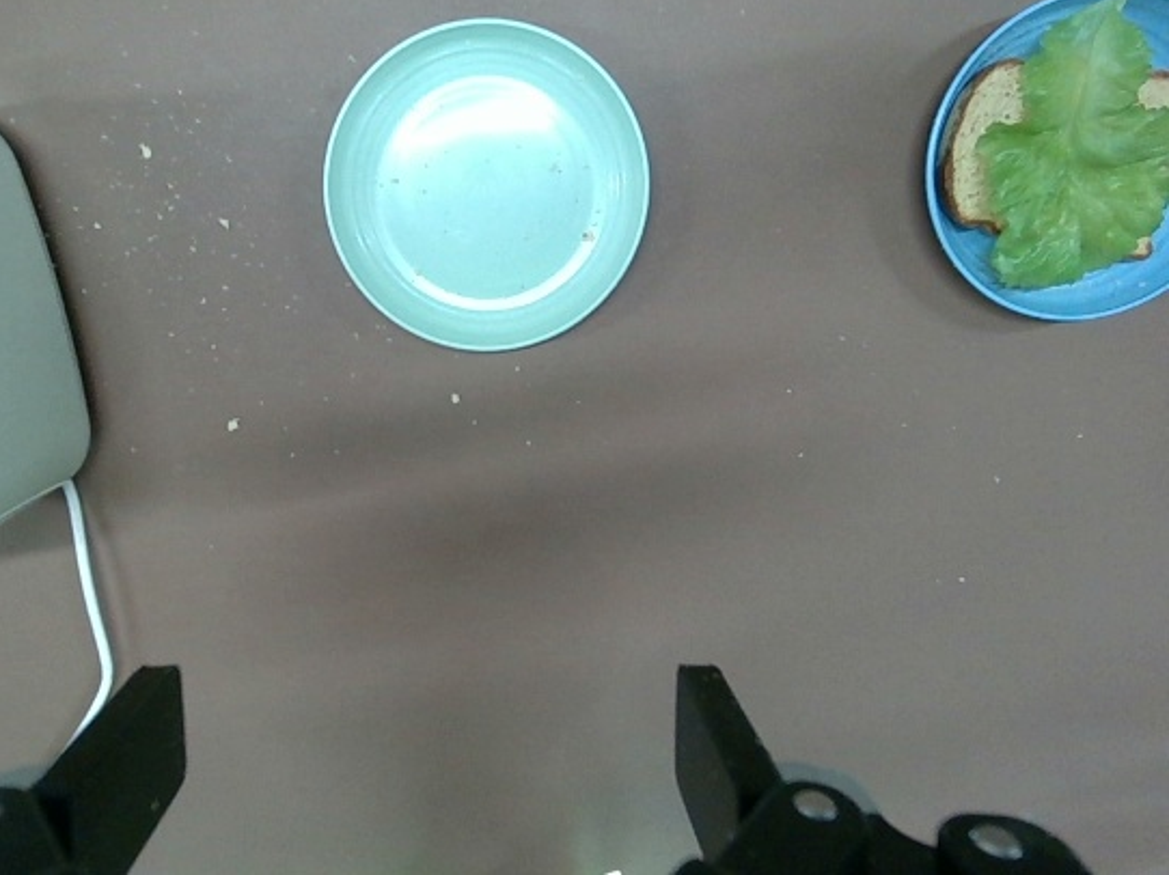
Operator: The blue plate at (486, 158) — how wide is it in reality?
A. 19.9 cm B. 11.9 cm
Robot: A
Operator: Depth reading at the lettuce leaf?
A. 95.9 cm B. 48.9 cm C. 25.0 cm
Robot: B
